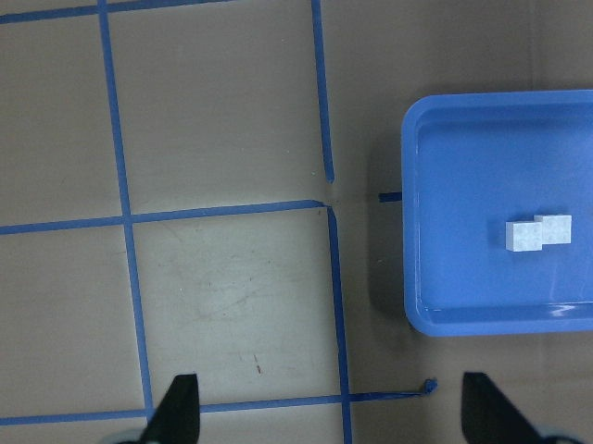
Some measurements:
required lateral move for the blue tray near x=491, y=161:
right
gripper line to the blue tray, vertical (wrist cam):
up by 94 millimetres
